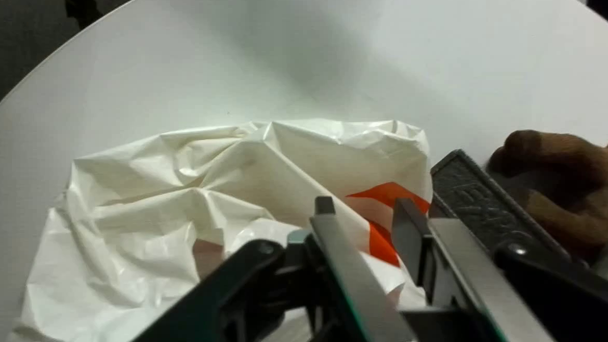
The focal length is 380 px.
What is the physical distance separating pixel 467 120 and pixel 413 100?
0.059 m

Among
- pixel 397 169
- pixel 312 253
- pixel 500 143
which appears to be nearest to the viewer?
pixel 312 253

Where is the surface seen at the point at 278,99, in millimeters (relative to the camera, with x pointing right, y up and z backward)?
(-23, 67, -352)

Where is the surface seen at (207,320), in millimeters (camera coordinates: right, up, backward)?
(-22, -34, -87)

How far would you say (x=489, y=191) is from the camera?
0.338 m

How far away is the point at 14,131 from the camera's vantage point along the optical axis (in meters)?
0.328

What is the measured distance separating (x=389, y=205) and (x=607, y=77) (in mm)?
270

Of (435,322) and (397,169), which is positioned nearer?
(435,322)

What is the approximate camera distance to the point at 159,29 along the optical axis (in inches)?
13.17

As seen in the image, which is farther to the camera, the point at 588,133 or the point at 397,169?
the point at 588,133

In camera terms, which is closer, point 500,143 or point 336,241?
point 336,241

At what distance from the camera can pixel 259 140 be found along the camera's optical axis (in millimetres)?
280

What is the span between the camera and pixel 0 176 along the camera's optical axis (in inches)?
12.99

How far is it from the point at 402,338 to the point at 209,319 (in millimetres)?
43

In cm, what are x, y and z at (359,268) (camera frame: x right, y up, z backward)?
(1.5, -2.6, -10.2)

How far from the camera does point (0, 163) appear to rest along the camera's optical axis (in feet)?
1.079

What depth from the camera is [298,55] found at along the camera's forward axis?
35.1 cm

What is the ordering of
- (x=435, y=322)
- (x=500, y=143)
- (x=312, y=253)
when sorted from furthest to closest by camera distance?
(x=500, y=143)
(x=312, y=253)
(x=435, y=322)

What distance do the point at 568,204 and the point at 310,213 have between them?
0.257m

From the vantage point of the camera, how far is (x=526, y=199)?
357 mm

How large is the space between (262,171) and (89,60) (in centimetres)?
18.7

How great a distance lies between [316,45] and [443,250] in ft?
0.889

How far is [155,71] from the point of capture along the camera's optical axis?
338 millimetres
